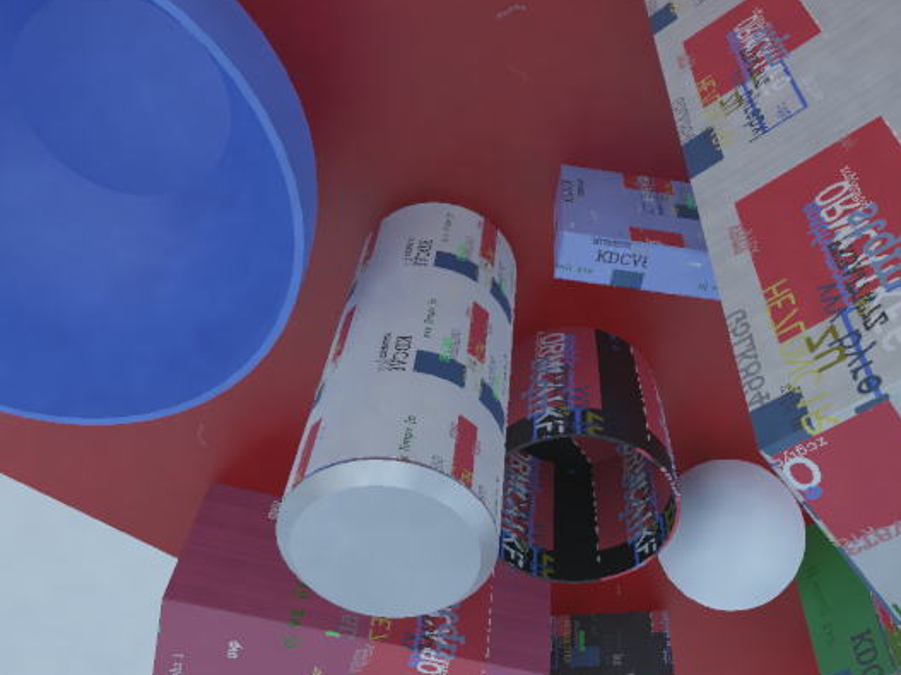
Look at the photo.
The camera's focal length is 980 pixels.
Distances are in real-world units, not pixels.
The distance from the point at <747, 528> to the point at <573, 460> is 2.9 inches.
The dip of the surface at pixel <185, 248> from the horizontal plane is 47 degrees.
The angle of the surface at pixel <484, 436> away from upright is 0 degrees.
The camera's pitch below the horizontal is 55 degrees.
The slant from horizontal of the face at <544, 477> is 86 degrees.
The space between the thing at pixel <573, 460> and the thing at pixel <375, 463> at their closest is 0.5 inches.
